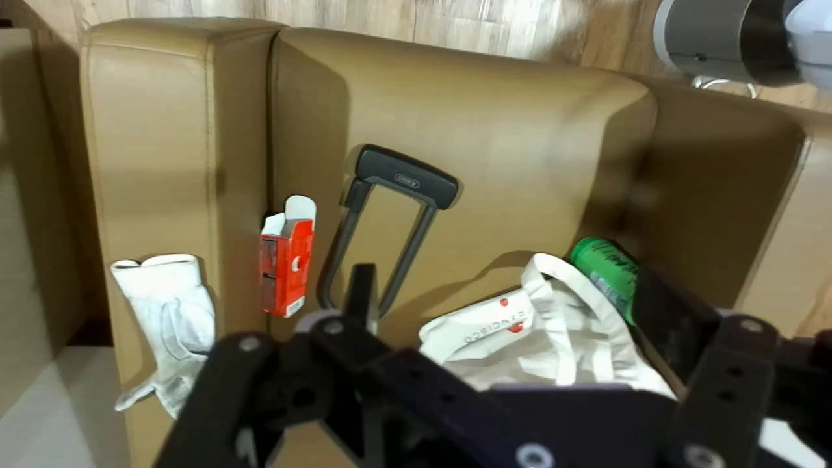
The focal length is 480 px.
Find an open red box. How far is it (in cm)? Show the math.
Pixel: (285, 263)
Endpoints: (277, 316), (292, 196)
Apparent size = √((292 - 277)² + (316 - 196)²) = 121 px
Physical size ≈ 18.0 cm
Depth = focal length × physical size / apparent size = 480 × 18.0 / 121 = 71.4 cm
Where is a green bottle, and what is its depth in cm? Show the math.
Pixel: (605, 270)
Endpoints: (599, 289), (632, 259)
Apparent size = √((632 - 599)² + (289 - 259)²) = 45 px
Physical size ≈ 6.5 cm
Depth = focal length × physical size / apparent size = 480 × 6.5 / 45 = 69.3 cm
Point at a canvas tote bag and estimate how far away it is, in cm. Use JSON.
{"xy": [493, 325], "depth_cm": 74.4}
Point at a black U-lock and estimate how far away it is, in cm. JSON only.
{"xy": [406, 174], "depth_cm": 63.2}
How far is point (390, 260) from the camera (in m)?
0.706
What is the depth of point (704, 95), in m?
0.635
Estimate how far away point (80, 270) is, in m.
1.133
